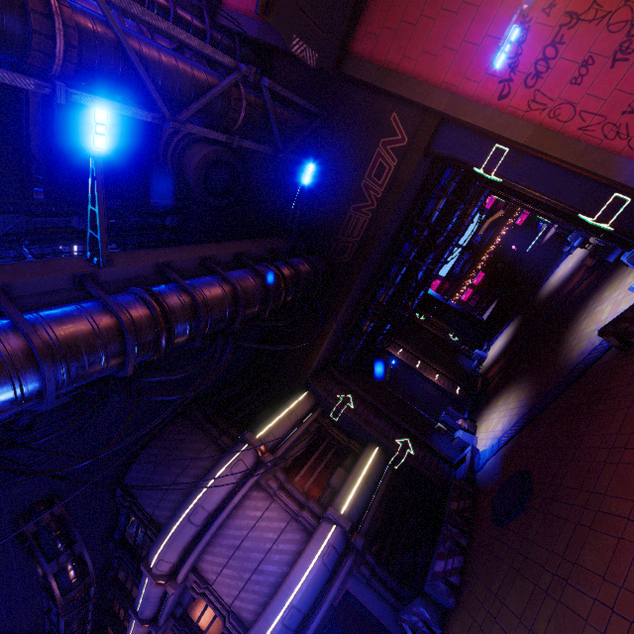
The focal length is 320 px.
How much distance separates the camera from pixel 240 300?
31.7 ft

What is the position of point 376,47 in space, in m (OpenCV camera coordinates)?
(1.87, -8.44, 9.91)

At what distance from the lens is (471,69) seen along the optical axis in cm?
893

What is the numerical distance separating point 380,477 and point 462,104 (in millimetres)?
15404

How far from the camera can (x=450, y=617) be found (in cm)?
1007

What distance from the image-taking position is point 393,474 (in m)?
16.4

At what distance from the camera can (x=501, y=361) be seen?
75.9 ft

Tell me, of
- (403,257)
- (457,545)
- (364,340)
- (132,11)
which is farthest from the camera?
(364,340)

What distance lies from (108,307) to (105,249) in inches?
59.5

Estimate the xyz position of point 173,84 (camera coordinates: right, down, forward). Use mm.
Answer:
(-3680, -5971, 8148)

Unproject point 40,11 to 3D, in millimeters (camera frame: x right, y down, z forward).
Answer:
(-4961, -5476, 5680)

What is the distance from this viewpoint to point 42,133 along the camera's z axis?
411 inches

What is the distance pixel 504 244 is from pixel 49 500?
62.4 meters

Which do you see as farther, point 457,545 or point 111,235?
point 457,545

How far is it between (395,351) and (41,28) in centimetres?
2389

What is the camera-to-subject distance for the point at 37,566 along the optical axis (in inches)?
420

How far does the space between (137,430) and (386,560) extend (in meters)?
11.7

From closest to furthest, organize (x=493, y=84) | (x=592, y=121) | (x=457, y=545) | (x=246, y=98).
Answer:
(x=592, y=121), (x=493, y=84), (x=246, y=98), (x=457, y=545)

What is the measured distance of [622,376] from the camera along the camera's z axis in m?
9.85

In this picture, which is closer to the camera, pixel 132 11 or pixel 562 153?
pixel 132 11

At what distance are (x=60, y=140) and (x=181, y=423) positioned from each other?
466 inches

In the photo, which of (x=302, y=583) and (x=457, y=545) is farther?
(x=457, y=545)

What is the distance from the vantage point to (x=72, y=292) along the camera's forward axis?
721 centimetres
